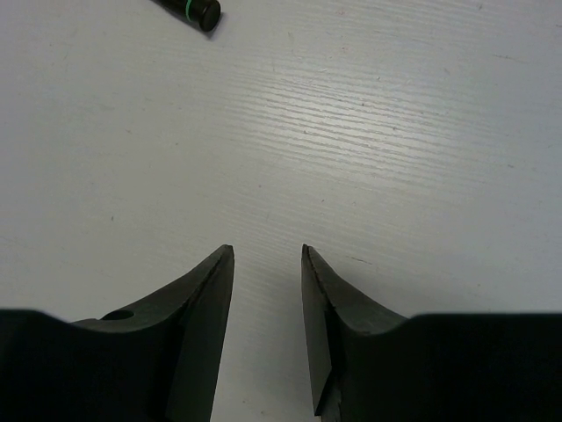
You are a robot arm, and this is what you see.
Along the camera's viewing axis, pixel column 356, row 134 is 21 centimeters out.
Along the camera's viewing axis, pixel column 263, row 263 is 22 centimeters out.
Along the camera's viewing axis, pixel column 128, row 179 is 24 centimeters out.
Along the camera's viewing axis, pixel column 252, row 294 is 22 centimeters out.
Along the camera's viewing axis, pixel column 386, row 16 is 20 centimeters out.
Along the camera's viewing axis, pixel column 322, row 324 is 8 centimeters out.
